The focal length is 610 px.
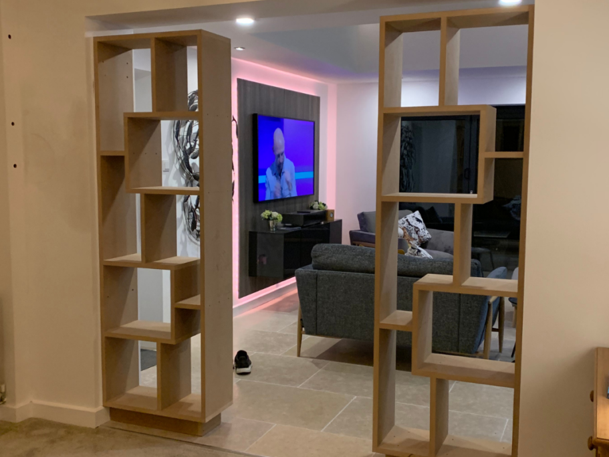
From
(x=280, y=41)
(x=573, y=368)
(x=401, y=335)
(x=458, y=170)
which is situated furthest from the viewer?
(x=458, y=170)

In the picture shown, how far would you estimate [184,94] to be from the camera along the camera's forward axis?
322 cm

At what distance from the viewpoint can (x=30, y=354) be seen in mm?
3327

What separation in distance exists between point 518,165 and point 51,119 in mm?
5752

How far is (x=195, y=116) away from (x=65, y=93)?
2.47 feet

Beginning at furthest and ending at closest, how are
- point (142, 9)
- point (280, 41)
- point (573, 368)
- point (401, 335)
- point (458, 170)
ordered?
point (458, 170) > point (280, 41) > point (401, 335) > point (142, 9) > point (573, 368)

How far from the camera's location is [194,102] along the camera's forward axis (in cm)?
502

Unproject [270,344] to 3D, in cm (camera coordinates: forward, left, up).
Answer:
(485, 27, -92)

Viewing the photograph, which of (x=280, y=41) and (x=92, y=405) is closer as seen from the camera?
(x=92, y=405)

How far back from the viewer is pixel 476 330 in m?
3.92

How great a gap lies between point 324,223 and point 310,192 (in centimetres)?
60

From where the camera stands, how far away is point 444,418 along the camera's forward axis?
2809 mm

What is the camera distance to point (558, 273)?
236cm

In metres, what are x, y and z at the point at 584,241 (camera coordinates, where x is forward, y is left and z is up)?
(2.32, -1.06, -0.05)

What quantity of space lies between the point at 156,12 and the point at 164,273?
2425mm

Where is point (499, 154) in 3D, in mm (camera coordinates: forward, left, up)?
(2389, -758, 286)

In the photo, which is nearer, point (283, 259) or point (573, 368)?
point (573, 368)

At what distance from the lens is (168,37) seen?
2.90m

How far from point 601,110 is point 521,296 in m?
0.76

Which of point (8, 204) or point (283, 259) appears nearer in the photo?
point (8, 204)

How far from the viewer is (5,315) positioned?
3.27 m

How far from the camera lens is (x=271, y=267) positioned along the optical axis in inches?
236

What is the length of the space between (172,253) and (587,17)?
2.24m
